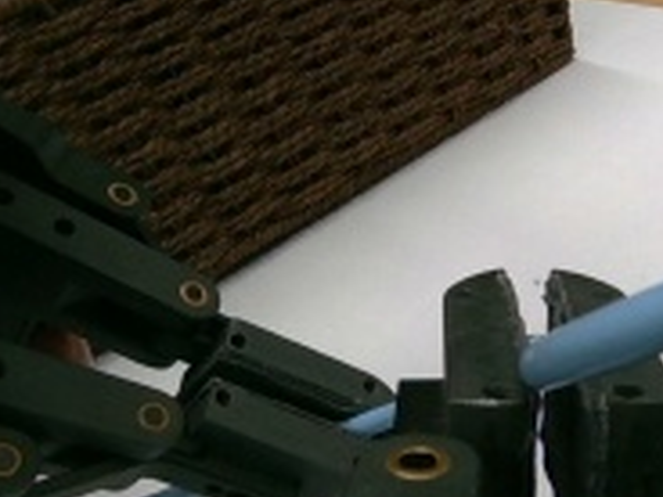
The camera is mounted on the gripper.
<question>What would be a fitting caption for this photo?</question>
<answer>Robot gripper beside a brown woven object</answer>
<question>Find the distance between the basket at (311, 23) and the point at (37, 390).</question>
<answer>22.0 cm</answer>
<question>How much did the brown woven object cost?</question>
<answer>The photo can't show what it cost.</answer>
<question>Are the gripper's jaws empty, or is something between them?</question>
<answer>A blue, rod-like object is between the jaws.</answer>
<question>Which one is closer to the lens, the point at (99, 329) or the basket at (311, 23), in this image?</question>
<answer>the point at (99, 329)</answer>
